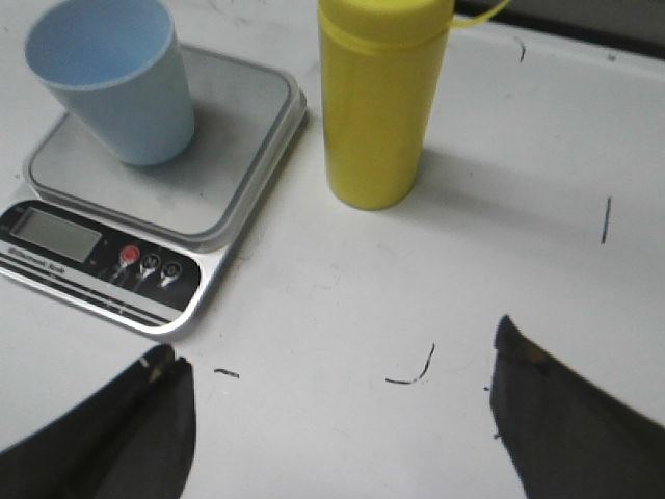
1. Is the scale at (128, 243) leftward or rightward of the gripper?
left
2. Figure out the three-component gripper-frame offset to the blue cup. Report lengths in centimetres.
left 13.4, up 6.4, forward 21.6
3. How far ahead of the fingertips, along the gripper's axis, is the scale (centimetres)? Just the number.
19.6
